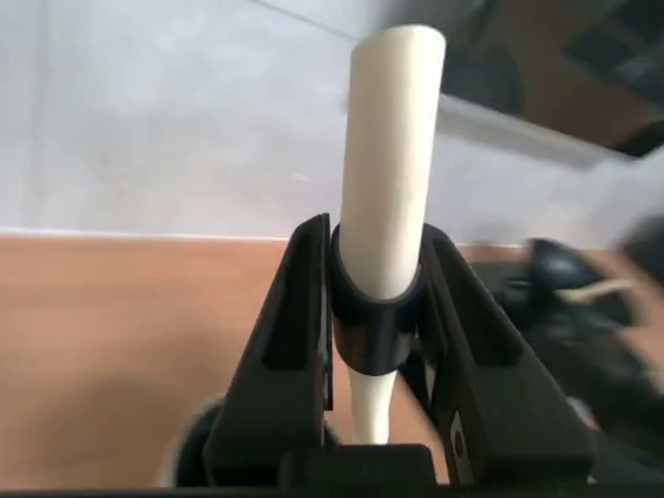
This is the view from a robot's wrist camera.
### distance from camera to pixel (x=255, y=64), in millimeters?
647 millimeters.

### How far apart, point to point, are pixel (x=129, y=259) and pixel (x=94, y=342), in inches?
6.4 inches.

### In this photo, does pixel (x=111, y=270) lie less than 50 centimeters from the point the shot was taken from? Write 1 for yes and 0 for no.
0

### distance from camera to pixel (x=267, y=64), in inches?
25.8 inches.

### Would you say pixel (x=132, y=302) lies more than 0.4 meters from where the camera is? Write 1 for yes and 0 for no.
1

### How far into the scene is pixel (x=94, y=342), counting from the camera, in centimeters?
56.4 centimeters.

